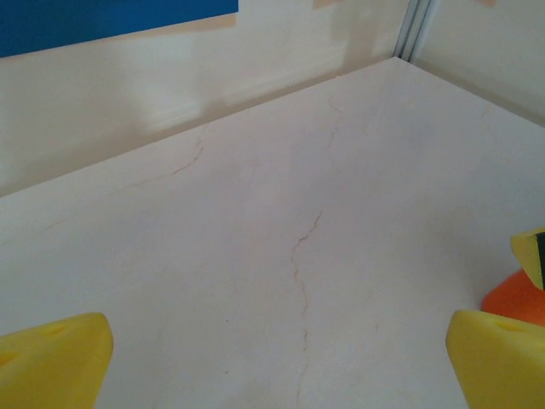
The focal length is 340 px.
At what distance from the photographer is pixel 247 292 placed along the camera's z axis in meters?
0.295

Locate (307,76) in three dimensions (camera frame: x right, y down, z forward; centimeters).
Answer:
(5.8, -21.3, 55.9)

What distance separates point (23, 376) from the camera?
0.063m

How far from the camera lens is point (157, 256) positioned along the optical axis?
1.034 feet

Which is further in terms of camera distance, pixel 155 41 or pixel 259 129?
pixel 259 129

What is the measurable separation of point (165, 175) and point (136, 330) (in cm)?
18.2

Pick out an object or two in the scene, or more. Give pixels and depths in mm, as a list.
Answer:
- orange bottle (517, 295): 260 mm

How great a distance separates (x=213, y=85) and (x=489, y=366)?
1.465 ft

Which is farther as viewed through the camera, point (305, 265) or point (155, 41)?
point (155, 41)

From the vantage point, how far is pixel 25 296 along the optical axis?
281mm

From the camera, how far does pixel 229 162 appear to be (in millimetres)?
412

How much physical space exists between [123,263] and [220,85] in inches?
10.82

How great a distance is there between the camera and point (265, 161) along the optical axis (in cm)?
41.7

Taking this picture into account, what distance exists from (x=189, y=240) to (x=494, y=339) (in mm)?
287

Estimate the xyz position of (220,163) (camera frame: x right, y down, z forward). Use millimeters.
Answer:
(-65, -50, 409)

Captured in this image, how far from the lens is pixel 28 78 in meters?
0.318

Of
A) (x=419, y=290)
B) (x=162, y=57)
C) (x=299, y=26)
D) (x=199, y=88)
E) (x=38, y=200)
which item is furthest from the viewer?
(x=299, y=26)

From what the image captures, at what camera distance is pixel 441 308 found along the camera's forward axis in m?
0.294
